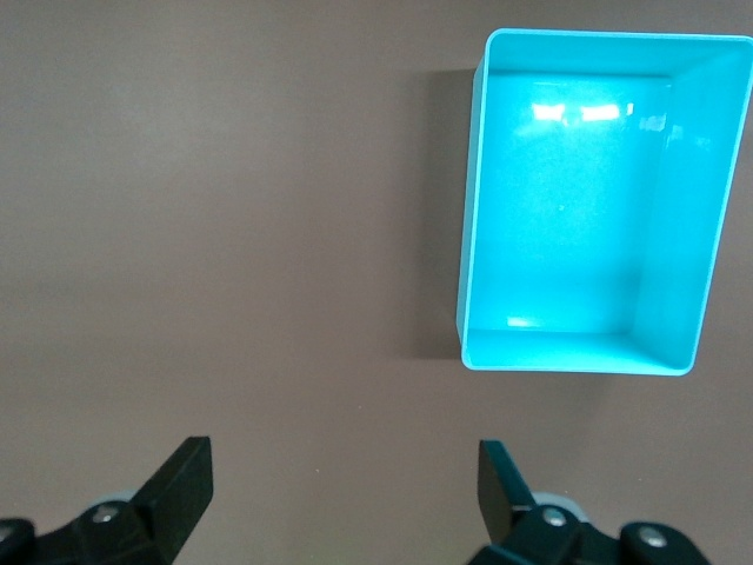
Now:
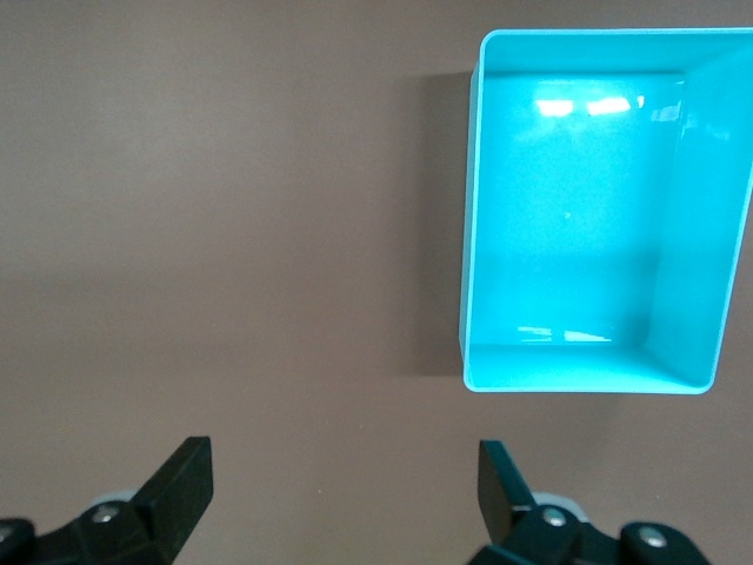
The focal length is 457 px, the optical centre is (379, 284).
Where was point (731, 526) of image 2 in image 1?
[706, 506]
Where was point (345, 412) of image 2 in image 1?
[346, 393]
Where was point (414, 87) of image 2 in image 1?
[421, 82]
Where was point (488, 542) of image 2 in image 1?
on the gripper
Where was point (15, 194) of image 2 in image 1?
[31, 174]
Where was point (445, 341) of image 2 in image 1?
[443, 326]
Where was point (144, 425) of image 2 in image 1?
[149, 403]
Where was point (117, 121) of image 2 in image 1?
[134, 106]
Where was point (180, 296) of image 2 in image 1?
[189, 276]
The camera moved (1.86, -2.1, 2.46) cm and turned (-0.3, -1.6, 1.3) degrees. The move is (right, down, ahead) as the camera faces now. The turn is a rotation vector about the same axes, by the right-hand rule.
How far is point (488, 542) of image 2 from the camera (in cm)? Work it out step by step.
In image 1: it moves with the camera, so can't triangulate
Depth ≈ 60.7 cm
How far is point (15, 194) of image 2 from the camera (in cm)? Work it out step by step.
In image 1: (31, 174)
Lens distortion: small
With the camera's turn undone = (31, 174) rotated by (0.3, 1.6, -1.3) degrees = (48, 181)
Parallax in x = 48 − 15 = 33 px
Pixels from centre = 48 − 379 = -331 px
Depth = (focal length × move right − pixels from centre × move ahead) / parallax = (457 × 1.86 − (-331) × 2.46) / 33 = (850.02 − (-814.26)) / 33 = 1664.28 / 33 = 50.4 cm
